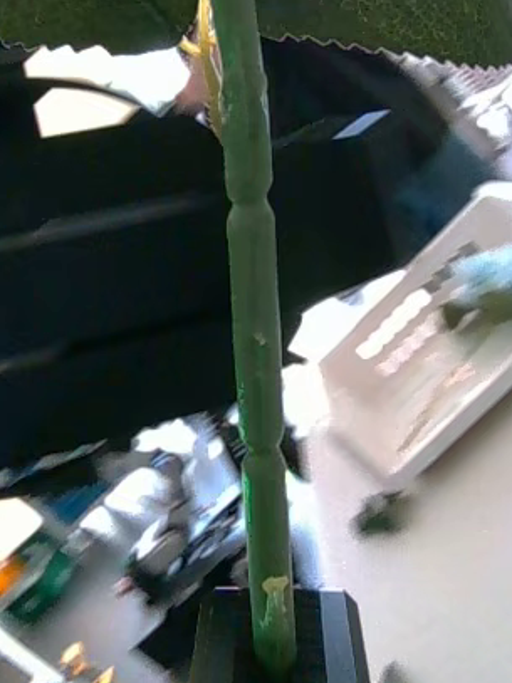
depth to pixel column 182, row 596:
2671mm
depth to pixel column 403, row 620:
630mm
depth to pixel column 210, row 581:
2658mm
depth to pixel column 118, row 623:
3341mm
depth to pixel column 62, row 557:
4562mm
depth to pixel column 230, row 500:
2938mm
